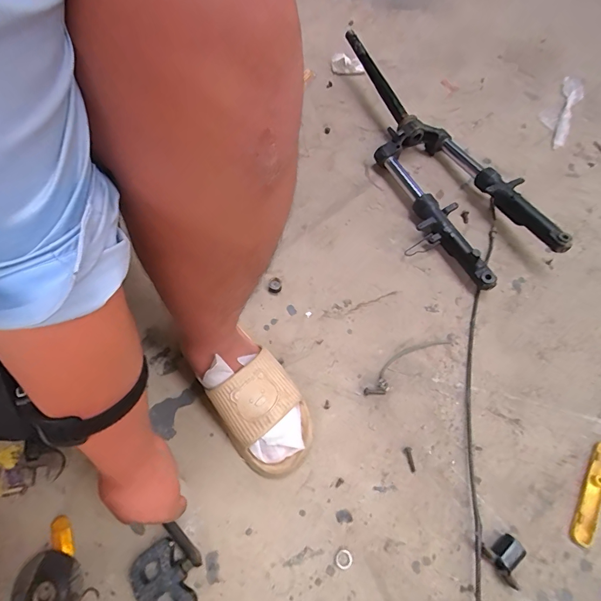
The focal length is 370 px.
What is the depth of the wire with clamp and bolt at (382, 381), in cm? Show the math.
Opposite edges: (364, 395), (437, 340)
True span ~ 14.9 cm
Apparent span = sqrt((437 - 364)**2 + (395 - 340)**2) = 91 px
Depth = focal length * true span / apparent span = 370 * 14.9 / 91 = 60.6 cm
